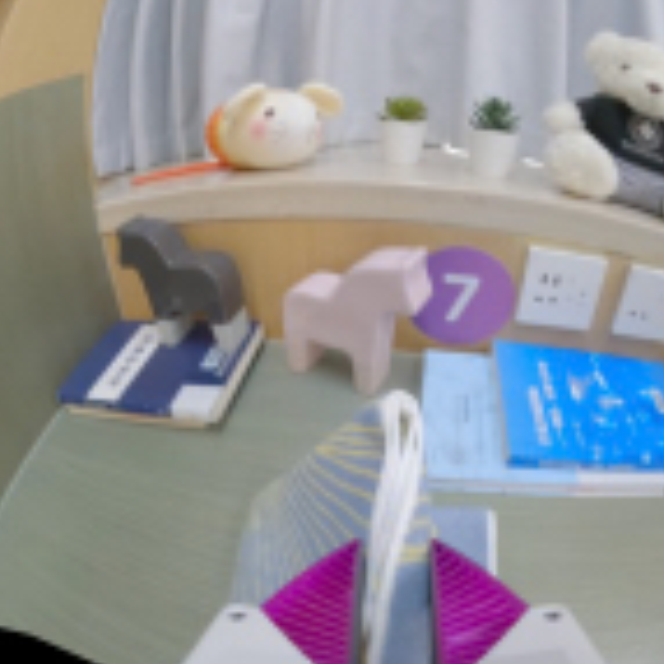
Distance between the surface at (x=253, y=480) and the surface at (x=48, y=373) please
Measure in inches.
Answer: Roughly 12.0 inches in a straight line.
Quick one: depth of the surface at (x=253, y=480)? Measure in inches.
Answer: 12.9 inches.
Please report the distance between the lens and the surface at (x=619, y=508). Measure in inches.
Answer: Maybe 10.3 inches.
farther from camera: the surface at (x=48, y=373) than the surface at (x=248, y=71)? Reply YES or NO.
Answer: NO
